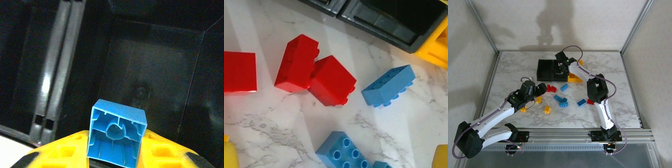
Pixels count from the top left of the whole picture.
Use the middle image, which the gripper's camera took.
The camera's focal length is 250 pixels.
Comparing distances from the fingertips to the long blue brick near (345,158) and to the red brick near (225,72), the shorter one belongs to the red brick.
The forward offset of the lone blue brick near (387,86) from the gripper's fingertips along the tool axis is 17.3cm.
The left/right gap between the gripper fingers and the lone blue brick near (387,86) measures 5.7cm to the right.
